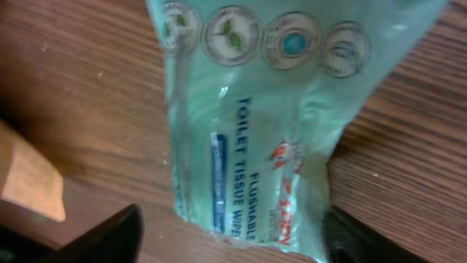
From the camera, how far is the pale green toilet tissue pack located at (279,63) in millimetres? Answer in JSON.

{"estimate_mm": 60}

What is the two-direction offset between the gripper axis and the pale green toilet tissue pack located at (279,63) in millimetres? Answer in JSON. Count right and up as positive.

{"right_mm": 13, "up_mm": 62}

